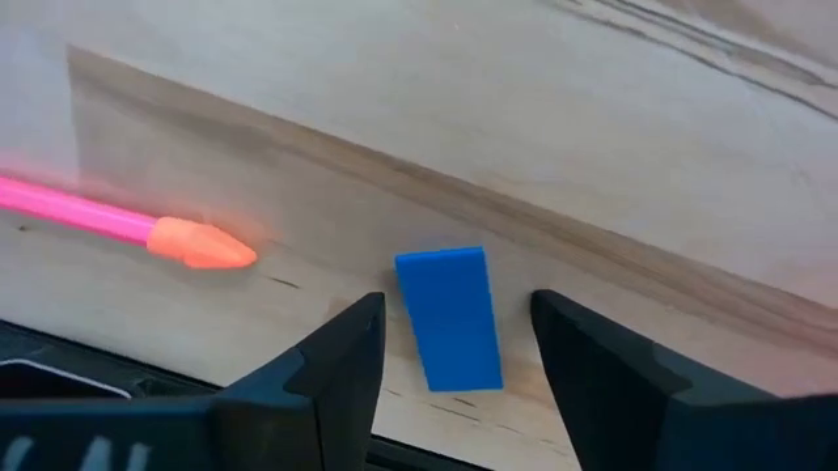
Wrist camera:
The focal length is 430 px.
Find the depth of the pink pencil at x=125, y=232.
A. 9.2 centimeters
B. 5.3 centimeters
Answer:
A.
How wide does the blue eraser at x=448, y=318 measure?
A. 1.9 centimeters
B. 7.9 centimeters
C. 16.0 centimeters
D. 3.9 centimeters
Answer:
A.
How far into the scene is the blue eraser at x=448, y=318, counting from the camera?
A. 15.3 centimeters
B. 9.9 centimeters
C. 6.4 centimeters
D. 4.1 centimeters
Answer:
B.
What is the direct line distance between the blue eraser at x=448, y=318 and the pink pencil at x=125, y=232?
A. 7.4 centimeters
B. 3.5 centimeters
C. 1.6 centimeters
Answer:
A.
